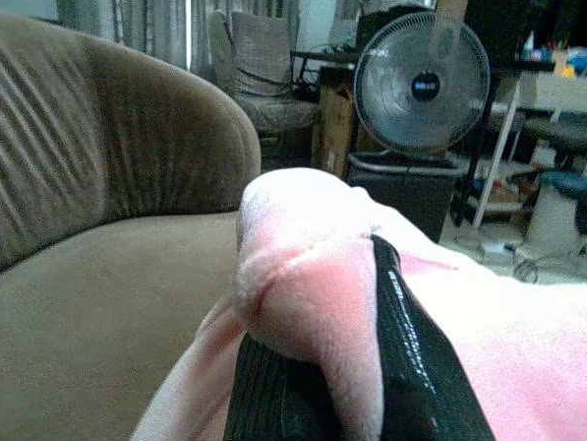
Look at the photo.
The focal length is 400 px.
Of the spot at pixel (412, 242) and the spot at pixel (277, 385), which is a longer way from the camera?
the spot at pixel (412, 242)

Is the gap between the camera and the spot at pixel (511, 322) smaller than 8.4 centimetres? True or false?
false

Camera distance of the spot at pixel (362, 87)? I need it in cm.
135.7 centimetres

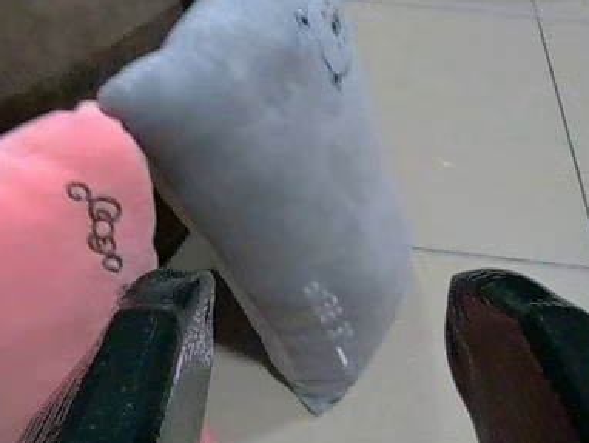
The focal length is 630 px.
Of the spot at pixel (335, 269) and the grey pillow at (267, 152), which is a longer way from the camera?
the spot at pixel (335, 269)

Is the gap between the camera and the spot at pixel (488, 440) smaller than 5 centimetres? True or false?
false

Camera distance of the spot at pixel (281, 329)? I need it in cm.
54.4 centimetres

